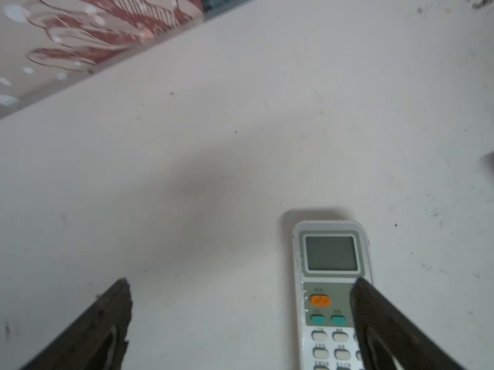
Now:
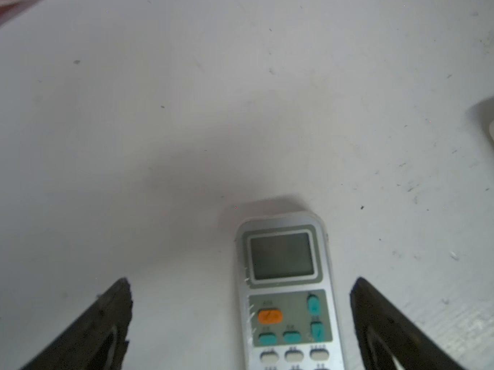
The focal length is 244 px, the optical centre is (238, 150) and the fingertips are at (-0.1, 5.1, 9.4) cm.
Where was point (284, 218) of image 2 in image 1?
[333, 224]
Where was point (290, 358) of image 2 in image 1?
[337, 338]
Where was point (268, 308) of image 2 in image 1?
[319, 294]
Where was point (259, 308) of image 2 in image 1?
[311, 293]
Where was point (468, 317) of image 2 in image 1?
[491, 327]
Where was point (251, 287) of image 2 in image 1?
[305, 275]
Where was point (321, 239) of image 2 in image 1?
[363, 243]
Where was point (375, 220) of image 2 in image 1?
[407, 236]
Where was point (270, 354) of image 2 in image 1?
[320, 333]
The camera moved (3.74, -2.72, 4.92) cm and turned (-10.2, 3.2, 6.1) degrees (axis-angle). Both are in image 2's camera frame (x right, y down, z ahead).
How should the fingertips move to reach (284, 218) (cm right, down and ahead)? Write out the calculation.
In image 1: (333, 224)
Lens distortion: small
Corrected for the turn = (333, 224) rotated by (10.2, -3.2, -6.1) degrees = (319, 169)
Disparity in y = 169 − 218 = -49 px
Pixels from centre = 169 − 150 = 19 px
Depth = (focal length × move down − pixels from centre × move ahead) ÷ disparity = (244 × (-2.72) − 19 × 4.92) ÷ (-49) = (-663.68 − 93.48) ÷ (-49) = -757.16 ÷ (-49) = 15.5 cm
Right of the camera ≈ 2.9 cm
Down from the camera ≈ 4.1 cm
Offset = (right, down, depth) − fingertips = (2.9, 4.1, 15.5) − (-0.1, 5.1, 9.4) = (3.0, -1.0, 6.1) cm
Between the fingers? no
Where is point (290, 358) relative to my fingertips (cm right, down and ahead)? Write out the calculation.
In image 1: (337, 338)
Lens distortion: small
Corrected for the turn = (337, 338) rotated by (10.2, -3.2, -6.1) degrees = (327, 265)
Disparity in y = 265 − 358 = -93 px
Pixels from centre = 265 − 150 = 115 px
Depth = (focal length × move down − pixels from centre × move ahead) ÷ disparity = (244 × (-2.72) − 115 × 4.92) ÷ (-93) = (-663.68 − 565.8) ÷ (-93) = -1229.48 ÷ (-93) = 13.2 cm
Right of the camera ≈ 2.8 cm
Down from the camera ≈ 10.6 cm
Offset = (right, down, depth) − fingertips = (2.8, 10.6, 13.2) − (-0.1, 5.1, 9.4) = (2.9, 5.5, 3.8) cm
Between the fingers? no
